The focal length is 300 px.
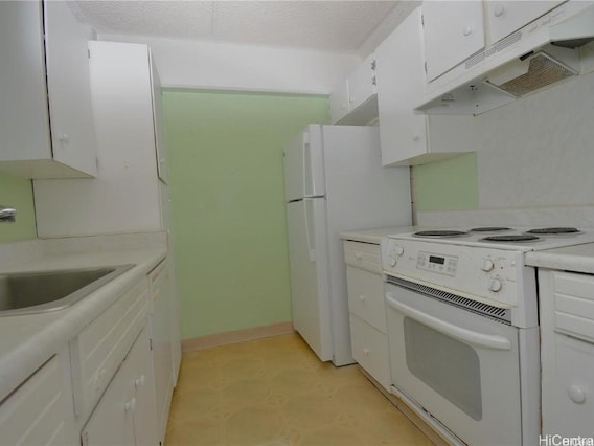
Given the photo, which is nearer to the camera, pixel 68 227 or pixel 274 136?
pixel 68 227

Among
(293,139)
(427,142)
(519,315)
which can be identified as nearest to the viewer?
(519,315)

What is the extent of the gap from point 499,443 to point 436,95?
4.69ft

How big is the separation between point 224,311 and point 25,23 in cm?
219

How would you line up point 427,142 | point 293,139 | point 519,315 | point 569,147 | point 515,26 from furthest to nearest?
point 293,139 → point 427,142 → point 569,147 → point 515,26 → point 519,315

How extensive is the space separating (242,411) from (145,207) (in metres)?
1.35

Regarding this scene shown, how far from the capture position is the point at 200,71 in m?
2.49

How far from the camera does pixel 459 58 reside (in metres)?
1.36

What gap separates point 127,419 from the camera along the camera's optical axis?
899 millimetres

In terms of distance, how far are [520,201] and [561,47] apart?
0.70 meters

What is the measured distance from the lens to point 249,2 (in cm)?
204

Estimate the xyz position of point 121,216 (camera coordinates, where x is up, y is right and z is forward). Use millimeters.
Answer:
(43, -1094, 1839)

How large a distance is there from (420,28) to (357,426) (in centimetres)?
213

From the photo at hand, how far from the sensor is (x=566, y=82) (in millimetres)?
1317

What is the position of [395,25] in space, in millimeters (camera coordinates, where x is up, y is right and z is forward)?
(1538, 768, 2356)

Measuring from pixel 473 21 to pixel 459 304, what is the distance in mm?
1167

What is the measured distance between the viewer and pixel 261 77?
2.64m

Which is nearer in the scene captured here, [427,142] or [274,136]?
[427,142]

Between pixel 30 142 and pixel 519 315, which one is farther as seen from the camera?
pixel 30 142

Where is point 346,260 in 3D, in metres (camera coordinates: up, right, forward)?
(-0.25, 0.33, 2.02)

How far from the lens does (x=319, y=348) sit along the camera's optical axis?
2153mm

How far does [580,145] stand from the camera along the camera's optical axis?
1.29 metres

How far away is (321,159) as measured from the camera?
6.82 feet
